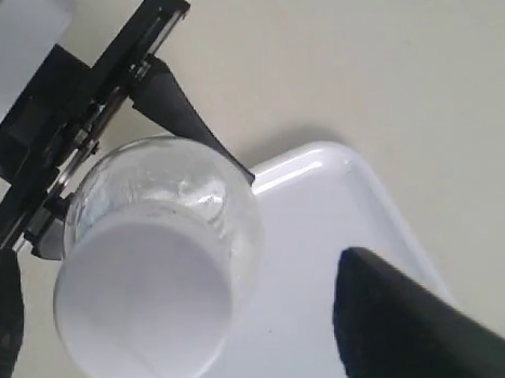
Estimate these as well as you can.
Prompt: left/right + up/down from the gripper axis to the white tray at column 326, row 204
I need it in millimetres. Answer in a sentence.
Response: Shift 99 millimeters to the right and 87 millimeters down.

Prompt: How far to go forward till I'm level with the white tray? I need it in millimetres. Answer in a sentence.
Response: The white tray is 210 millimeters ahead.

